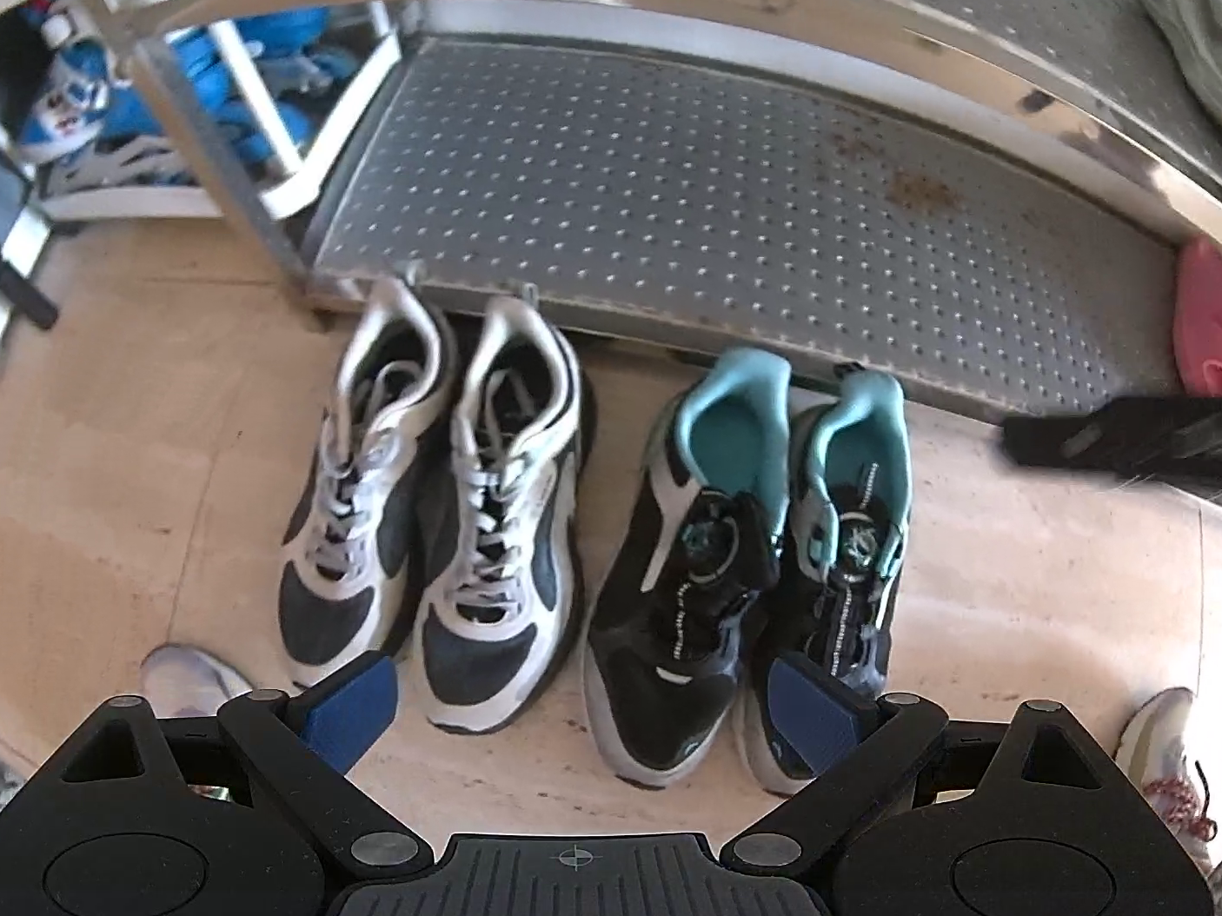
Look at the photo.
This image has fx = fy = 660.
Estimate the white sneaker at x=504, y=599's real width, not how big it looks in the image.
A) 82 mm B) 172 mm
A

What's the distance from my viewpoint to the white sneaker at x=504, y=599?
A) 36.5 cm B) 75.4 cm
A

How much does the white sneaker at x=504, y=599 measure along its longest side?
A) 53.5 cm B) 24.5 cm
B

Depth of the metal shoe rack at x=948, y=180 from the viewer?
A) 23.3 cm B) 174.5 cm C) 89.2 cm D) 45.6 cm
D

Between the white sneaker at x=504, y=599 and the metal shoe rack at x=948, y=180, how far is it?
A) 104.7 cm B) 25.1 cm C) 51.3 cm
C

